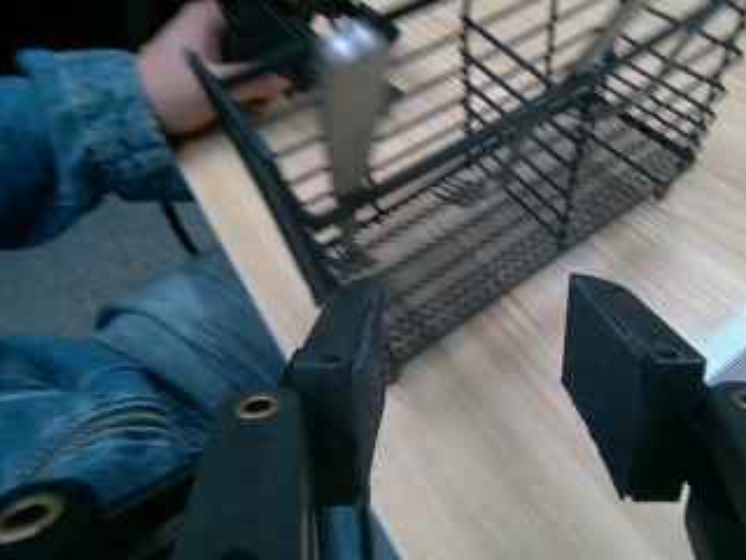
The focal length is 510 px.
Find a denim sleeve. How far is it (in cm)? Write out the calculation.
Location: (52, 141)
Edges: (20, 77), (64, 227)
Size in the image = √((64 − 20)² + (227 − 77)²) = 156 px
True size ≈ 9.8 cm
Distance from the camera = focal length × true size / size in the image = 510 × 9.8 / 156 = 32.0 cm
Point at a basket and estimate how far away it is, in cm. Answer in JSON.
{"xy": [486, 180], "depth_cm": 31.1}
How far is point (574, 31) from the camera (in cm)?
39.5
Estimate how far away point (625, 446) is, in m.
0.077
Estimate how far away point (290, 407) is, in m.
0.068
